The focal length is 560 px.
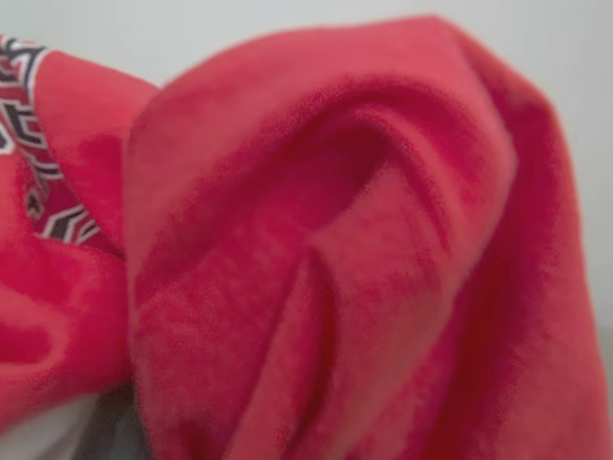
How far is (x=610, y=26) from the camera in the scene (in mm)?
574

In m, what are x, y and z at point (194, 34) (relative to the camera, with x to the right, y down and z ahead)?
(-0.131, -0.226, 0.623)

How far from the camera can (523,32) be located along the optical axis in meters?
0.59

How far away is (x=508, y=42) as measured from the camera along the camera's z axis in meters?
0.59

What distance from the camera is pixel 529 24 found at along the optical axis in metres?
0.58

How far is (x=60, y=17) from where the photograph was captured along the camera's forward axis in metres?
0.63

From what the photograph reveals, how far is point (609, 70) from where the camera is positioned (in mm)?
589

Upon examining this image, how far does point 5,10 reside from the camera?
635mm

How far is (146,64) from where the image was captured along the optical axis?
64.1 centimetres

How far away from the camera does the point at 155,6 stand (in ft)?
2.02
